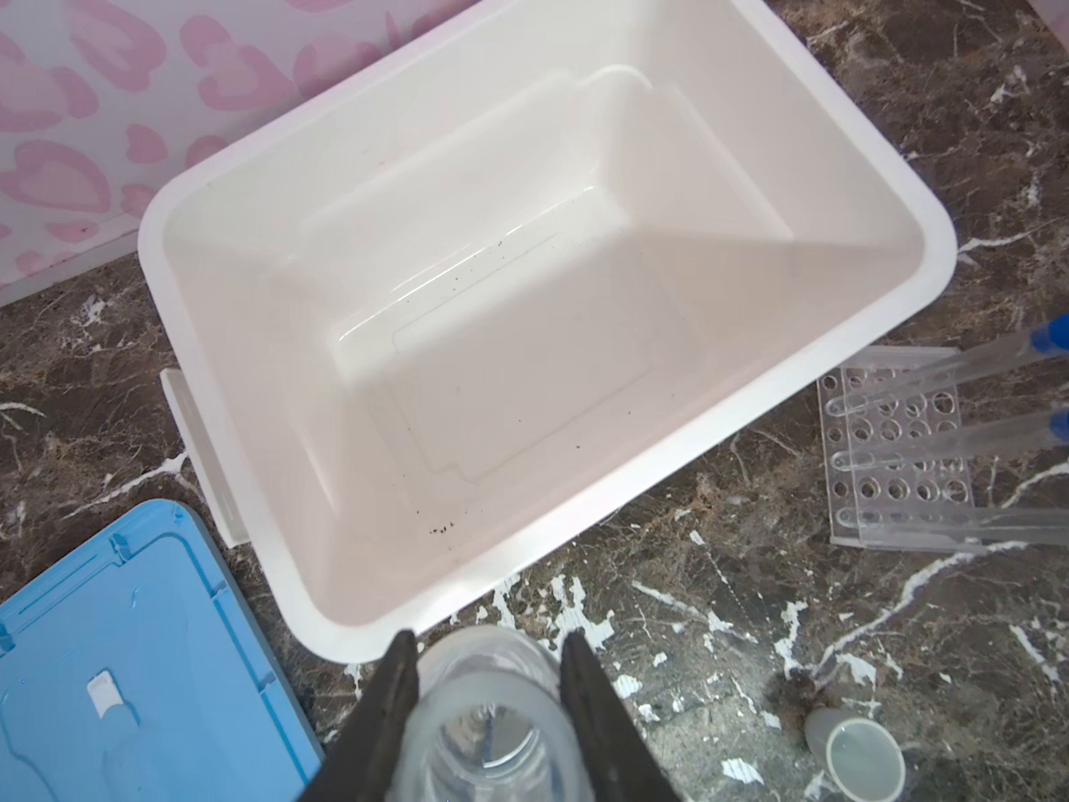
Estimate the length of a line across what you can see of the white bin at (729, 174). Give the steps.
Actual span ≈ 35.0 cm
Opposite edges: (199, 472), (821, 66)
Apparent span = √((821 - 199)² + (472 - 66)²) = 743 px
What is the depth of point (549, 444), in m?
0.358
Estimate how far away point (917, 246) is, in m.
0.196
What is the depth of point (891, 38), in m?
0.410
